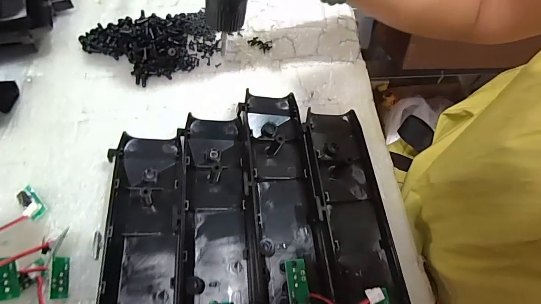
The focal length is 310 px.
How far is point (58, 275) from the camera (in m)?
0.23
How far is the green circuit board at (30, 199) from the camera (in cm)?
25.1
